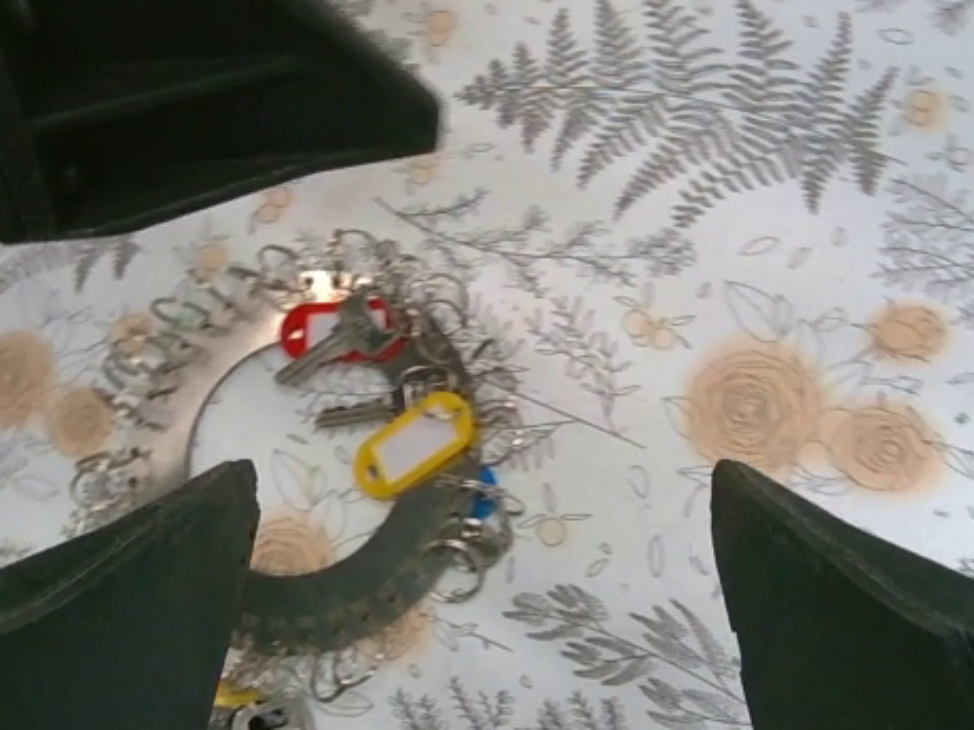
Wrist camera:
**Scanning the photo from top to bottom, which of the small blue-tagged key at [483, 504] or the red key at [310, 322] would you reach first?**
the red key

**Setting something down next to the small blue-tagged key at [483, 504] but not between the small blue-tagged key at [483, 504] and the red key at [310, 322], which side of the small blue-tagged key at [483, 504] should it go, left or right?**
right

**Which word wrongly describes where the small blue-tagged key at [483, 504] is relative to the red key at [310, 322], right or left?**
left

